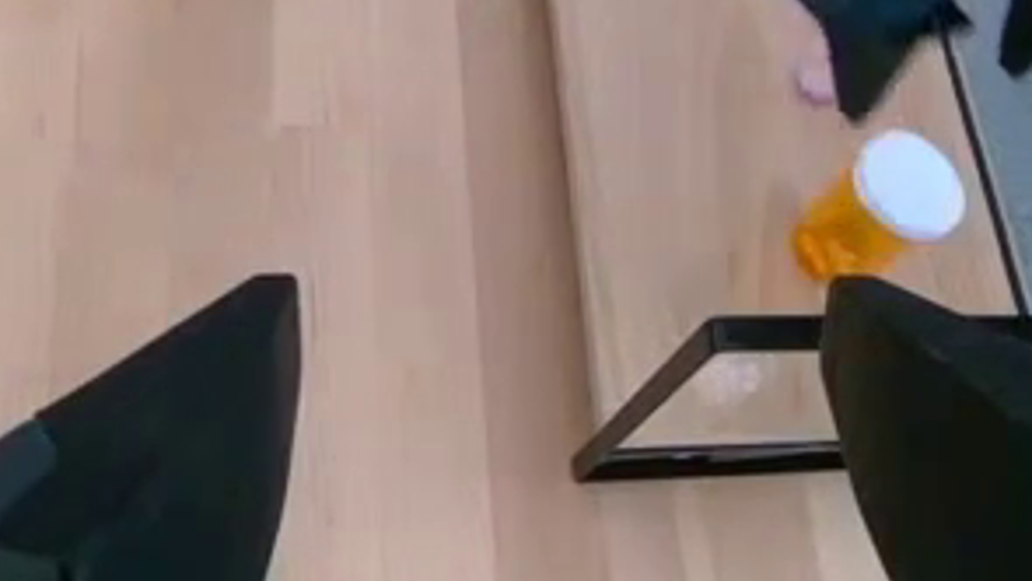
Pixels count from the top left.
### check: width of the white cap located at (904, 173) < 7 centimetres?
yes

